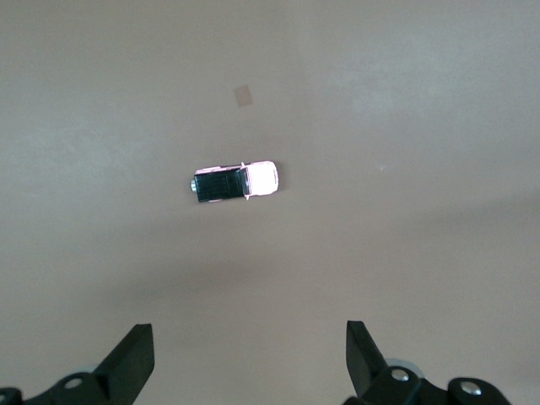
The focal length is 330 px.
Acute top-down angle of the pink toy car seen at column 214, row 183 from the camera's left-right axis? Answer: approximately 6°
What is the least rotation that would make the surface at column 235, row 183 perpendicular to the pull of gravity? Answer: approximately 2°
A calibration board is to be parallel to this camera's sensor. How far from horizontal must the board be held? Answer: approximately 10°
